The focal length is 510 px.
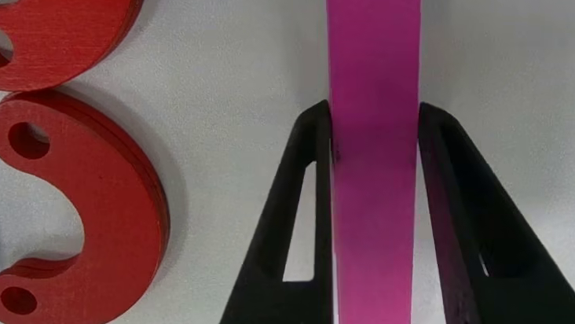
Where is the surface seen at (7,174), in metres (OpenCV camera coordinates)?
(-0.074, 0.003, 0.143)

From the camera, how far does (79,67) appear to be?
120 mm

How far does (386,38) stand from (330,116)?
22mm

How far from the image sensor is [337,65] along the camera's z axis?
0.351 feet

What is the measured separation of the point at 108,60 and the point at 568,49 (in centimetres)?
11.1

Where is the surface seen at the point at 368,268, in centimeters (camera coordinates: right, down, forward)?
(2.0, 2.6, 12.6)

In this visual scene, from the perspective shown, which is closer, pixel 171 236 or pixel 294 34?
pixel 294 34

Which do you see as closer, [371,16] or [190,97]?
[371,16]

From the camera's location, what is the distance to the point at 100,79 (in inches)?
5.06

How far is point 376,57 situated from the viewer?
105mm

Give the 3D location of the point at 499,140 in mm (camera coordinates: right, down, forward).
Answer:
(55, -6, 125)

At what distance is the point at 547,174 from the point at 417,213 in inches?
1.41

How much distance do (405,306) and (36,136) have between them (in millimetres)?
104

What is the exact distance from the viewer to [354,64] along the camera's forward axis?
0.349 ft

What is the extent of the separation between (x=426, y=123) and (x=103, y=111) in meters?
0.080

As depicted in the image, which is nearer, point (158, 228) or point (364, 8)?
point (364, 8)

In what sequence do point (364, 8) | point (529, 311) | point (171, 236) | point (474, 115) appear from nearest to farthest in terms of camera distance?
1. point (529, 311)
2. point (364, 8)
3. point (474, 115)
4. point (171, 236)

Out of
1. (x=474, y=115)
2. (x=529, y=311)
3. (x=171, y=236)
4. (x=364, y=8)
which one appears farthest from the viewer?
(x=171, y=236)

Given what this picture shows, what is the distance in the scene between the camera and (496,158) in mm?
127

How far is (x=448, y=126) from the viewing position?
0.106 m

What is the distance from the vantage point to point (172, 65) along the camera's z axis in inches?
4.93

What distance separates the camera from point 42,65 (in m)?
0.120

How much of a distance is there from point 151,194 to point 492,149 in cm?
8.8
